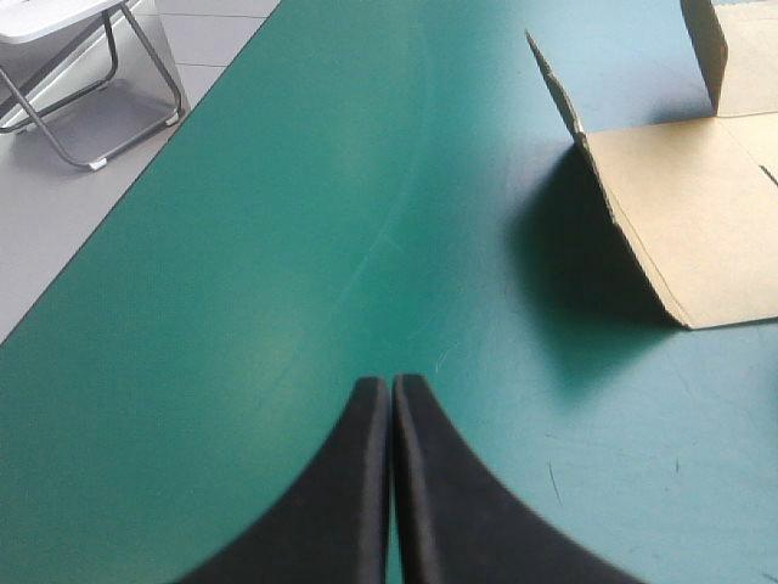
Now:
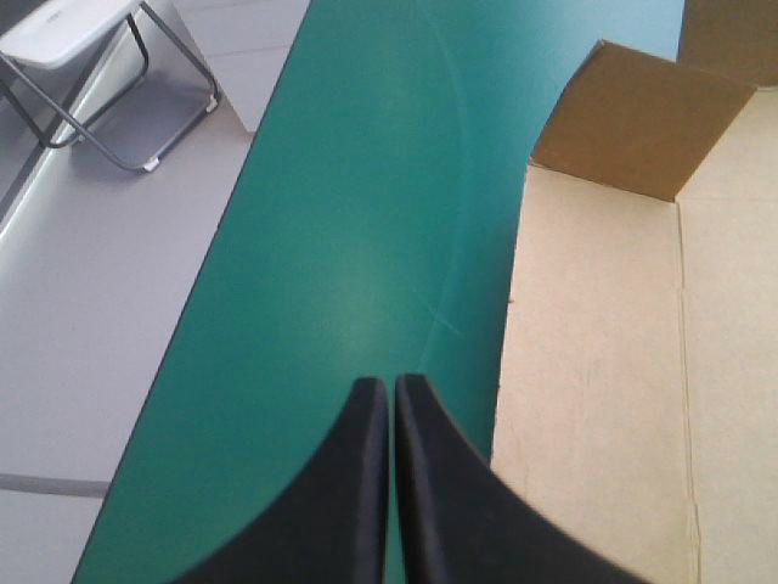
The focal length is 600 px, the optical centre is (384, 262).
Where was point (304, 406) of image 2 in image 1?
[235, 292]
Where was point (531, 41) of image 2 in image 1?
[500, 36]
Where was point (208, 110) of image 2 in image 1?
[168, 123]
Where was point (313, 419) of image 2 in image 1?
[242, 303]
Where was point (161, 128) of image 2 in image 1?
[116, 131]
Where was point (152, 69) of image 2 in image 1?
[118, 77]
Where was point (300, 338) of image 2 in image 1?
[241, 235]
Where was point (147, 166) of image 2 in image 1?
[93, 164]
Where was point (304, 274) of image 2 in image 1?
[255, 184]
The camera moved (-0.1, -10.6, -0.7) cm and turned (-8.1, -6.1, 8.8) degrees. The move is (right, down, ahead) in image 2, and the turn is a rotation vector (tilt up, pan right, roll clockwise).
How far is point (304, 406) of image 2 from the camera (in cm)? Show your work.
In image 1: (235, 292)
Lens distortion: small
Corrected for the turn = (235, 292) rotated by (8.1, 6.1, -8.8) degrees = (301, 225)
Shift in y = 225 - 406 = -181 px
Pixels from centre = 225 - 262 = -37 px
Depth = (focal length * move down - pixels from centre * move ahead) / shift = (600 * (-10.6) - (-37) * (-0.7)) / (-181) = (-6360 - 25.9) / (-181) = -6385.9 / (-181) = 35.3 cm
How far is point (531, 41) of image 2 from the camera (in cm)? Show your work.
In image 1: (500, 36)
Lens distortion: small
Corrected for the turn = (500, 36) rotated by (8.1, 6.1, -8.8) degrees = (532, -96)
Shift in y = -96 - 41 = -137 px
Pixels from centre = -96 - 262 = -358 px
Depth = (focal length * move down - pixels from centre * move ahead) / shift = (600 * (-10.6) - (-358) * (-0.7)) / (-137) = (-6360 - 250.6) / (-137) = -6610.6 / (-137) = 48.3 cm
